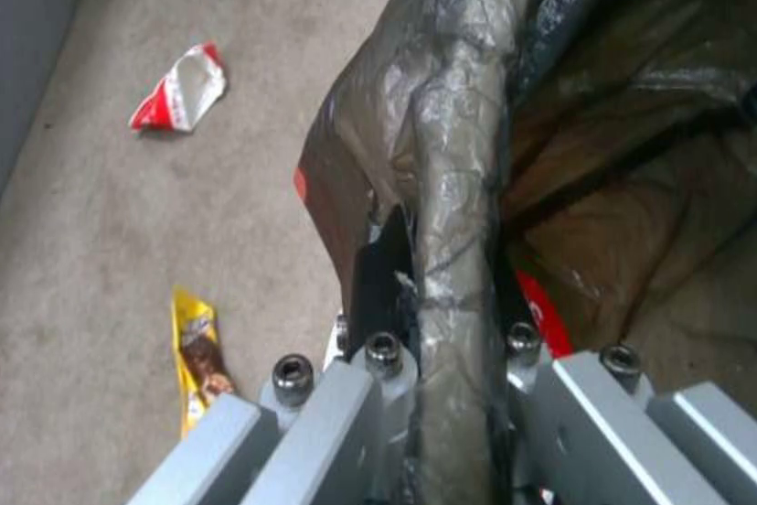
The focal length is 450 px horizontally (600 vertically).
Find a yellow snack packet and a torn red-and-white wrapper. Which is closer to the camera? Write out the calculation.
Yellow snack packet: at (204, 378), depth ≈ 49.7 cm
Torn red-and-white wrapper: at (195, 83), depth ≈ 69.5 cm
Depths: 49.7 < 69.5
Answer: yellow snack packet
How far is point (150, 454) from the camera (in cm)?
48.4
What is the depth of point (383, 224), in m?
0.15
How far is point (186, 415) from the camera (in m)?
0.48
